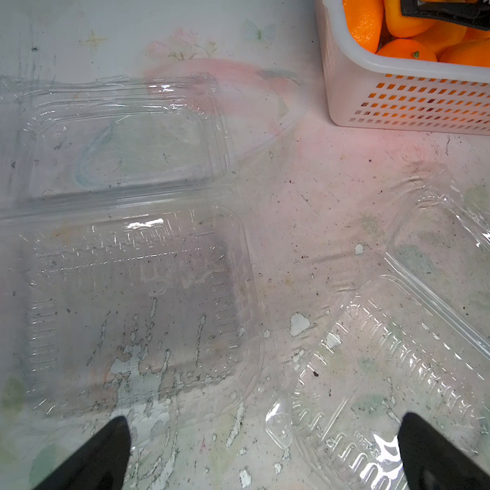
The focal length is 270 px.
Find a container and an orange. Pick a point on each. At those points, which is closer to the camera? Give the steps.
Container: at (98, 300), depth ≈ 24.2 cm
Orange: at (402, 48), depth ≈ 27.5 cm
Compare the depths: 24.2 < 27.5
Answer: container
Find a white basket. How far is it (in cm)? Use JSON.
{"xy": [384, 92], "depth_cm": 25.5}
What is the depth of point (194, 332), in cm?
24.6
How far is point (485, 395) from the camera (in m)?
0.269
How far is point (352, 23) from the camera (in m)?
0.267
